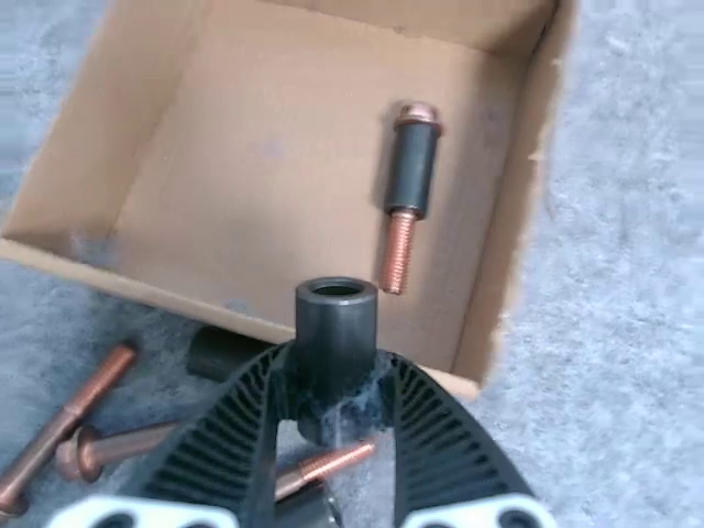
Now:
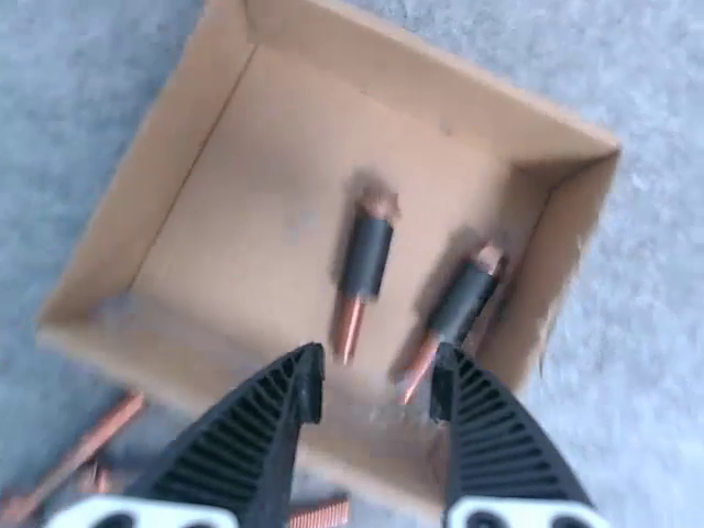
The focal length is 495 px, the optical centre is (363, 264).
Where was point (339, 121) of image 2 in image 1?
[296, 42]
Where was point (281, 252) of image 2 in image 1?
[255, 176]
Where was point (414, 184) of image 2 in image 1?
[383, 87]
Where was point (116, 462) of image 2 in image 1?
[102, 430]
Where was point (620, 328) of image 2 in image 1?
[639, 192]
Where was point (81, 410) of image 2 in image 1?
[60, 377]
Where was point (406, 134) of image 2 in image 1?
[366, 42]
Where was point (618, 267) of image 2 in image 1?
[619, 131]
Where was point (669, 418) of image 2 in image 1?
out of view
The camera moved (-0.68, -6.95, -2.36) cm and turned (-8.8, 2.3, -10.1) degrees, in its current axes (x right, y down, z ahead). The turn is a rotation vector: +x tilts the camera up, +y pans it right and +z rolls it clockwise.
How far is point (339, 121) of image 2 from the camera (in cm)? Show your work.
Same point in image 1: (296, 42)
Lens distortion: small
Corrected for the turn = (296, 42) rotated by (8.8, -2.3, 10.1) degrees = (320, -69)
Disparity in y = -69 - 121 = -190 px
Pixels from centre = -69 - 264 = -333 px
Depth = (focal length * move down - pixels from centre * move ahead) / disparity = (495 * (-6.95) - (-333) * (-2.36)) / (-190) = (-3440.25 - 785.88) / (-190) = -4226.13 / (-190) = 22.2 cm
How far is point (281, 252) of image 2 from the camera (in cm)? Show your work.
Same point in image 1: (255, 176)
Lens distortion: small
Corrected for the turn = (255, 176) rotated by (8.8, -2.3, 10.1) degrees = (254, 73)
Disparity in y = 73 - 252 = -179 px
Pixels from centre = 73 - 264 = -191 px
Depth = (focal length * move down - pixels from centre * move ahead) / disparity = (495 * (-6.95) - (-191) * (-2.36)) / (-179) = (-3440.25 - 450.76) / (-179) = -3891.01 / (-179) = 21.7 cm
